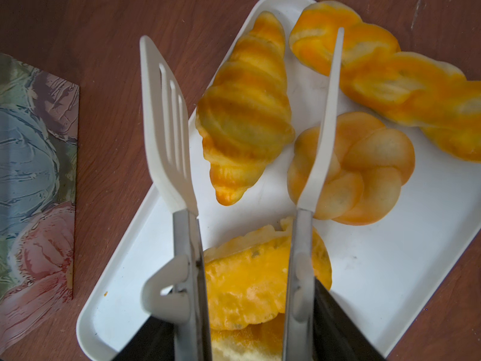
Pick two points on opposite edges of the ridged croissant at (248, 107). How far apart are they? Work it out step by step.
Real size ≈ 7.2 cm
Edges: (196, 113), (289, 104)
Size in pixels = √((289 - 196)² + (113 - 104)²) = 93 px
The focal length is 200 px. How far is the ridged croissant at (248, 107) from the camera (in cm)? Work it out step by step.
Depth = focal length · real size / size in pixels = 200 · 7.2 / 93 = 15.5 cm
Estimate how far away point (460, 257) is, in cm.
19.7
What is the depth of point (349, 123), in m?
0.160
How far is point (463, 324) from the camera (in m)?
0.202
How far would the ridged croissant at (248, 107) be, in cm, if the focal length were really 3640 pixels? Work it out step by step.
Depth = focal length · real size / size in pixels = 3640 · 7.2 / 93 = 281.8 cm
